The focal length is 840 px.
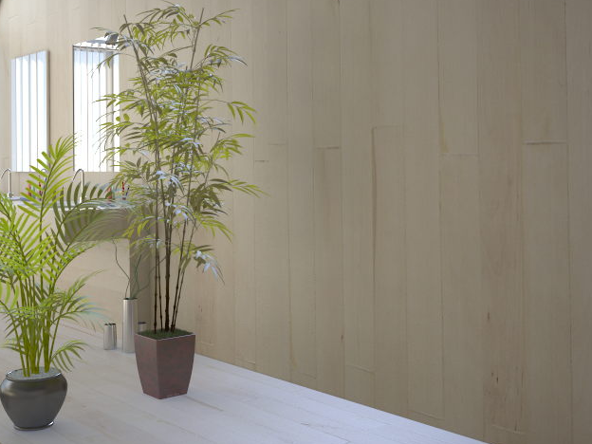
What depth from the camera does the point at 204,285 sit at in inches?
178

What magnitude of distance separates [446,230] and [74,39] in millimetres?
3392

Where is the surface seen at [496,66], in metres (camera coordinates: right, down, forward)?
(0.72, -0.56, 3.00)

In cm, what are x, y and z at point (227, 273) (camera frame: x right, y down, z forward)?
(-35, 26, 435)

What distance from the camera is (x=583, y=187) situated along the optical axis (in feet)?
9.11

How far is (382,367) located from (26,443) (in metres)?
1.42

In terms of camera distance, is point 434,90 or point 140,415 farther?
point 140,415

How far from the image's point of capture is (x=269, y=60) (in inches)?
157

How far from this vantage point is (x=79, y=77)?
5.57 metres

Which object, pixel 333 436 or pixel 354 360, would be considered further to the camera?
pixel 354 360

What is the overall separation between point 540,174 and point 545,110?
219 millimetres

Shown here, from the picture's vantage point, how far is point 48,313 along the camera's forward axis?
3.35 meters

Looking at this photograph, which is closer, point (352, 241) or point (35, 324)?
point (35, 324)

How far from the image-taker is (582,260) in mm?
2801

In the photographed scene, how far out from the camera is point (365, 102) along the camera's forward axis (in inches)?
138

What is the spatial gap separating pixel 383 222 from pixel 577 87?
3.33 ft

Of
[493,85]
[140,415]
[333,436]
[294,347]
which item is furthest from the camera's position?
[294,347]

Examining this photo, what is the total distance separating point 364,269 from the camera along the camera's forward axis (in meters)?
3.58

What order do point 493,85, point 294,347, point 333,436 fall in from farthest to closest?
point 294,347 > point 333,436 > point 493,85

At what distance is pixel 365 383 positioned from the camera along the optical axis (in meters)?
3.62

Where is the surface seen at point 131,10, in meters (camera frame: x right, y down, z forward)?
(-1.00, -1.28, 4.99)

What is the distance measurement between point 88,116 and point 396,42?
2765 millimetres

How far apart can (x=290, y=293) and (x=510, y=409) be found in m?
1.24
